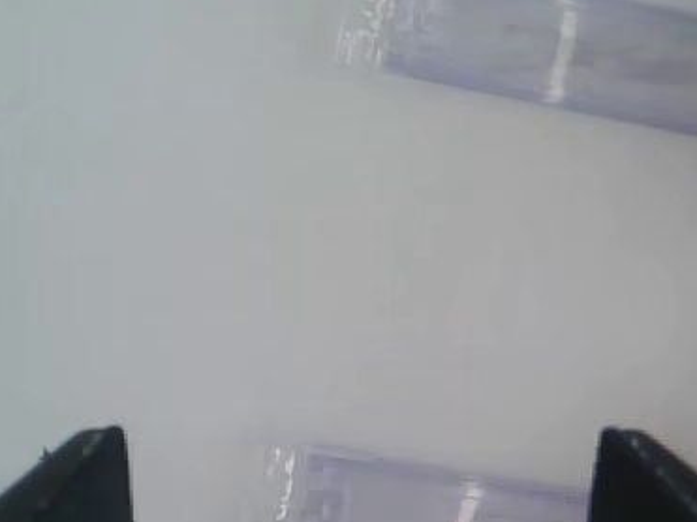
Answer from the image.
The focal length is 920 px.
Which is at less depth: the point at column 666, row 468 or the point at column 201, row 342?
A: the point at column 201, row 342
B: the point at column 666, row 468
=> B
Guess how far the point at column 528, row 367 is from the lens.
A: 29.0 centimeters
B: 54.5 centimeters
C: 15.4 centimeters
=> A
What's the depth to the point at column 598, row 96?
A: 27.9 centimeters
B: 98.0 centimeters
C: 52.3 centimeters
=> A
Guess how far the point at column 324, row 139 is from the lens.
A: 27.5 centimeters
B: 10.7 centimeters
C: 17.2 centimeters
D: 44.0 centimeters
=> A
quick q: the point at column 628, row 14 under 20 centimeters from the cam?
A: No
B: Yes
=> A
